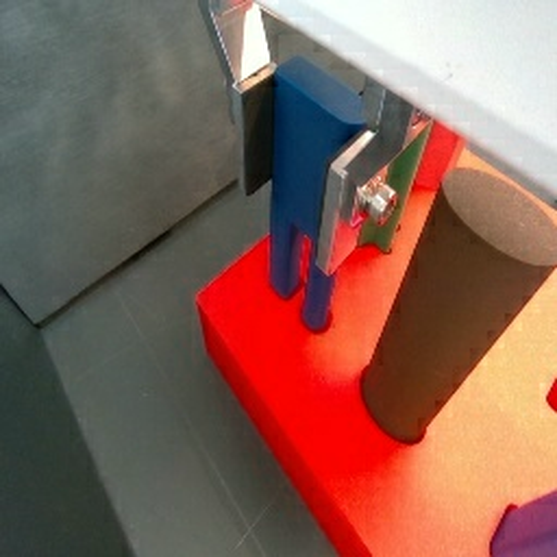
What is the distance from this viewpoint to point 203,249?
11.29 inches

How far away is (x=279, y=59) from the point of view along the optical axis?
0.337 metres

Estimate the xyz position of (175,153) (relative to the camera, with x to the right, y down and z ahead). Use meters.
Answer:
(-0.082, -0.081, 0.289)

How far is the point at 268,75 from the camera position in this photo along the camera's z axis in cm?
13.8

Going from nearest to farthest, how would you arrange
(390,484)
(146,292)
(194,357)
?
(390,484) → (194,357) → (146,292)

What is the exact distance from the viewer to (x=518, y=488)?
0.511 feet

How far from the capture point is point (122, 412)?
0.219 meters

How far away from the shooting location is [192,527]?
189 mm

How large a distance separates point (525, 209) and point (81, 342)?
0.260 m

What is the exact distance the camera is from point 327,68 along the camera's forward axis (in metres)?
0.368

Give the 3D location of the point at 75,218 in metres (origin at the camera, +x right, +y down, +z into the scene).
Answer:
(-0.147, -0.035, 0.253)

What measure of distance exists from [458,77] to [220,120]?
10.65 inches

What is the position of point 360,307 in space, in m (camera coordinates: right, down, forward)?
(0.052, 0.012, 0.202)

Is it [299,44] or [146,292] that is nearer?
[146,292]

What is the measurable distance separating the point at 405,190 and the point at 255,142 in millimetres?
95

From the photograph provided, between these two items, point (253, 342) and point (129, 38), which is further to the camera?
point (129, 38)

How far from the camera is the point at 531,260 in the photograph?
86 mm

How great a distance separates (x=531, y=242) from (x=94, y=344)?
0.826 ft

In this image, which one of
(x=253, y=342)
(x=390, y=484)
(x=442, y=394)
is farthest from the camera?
(x=253, y=342)

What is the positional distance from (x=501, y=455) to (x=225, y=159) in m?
0.260

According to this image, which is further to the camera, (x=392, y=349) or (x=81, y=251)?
(x=81, y=251)

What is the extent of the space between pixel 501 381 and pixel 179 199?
0.250 meters

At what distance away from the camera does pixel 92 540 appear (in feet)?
0.533
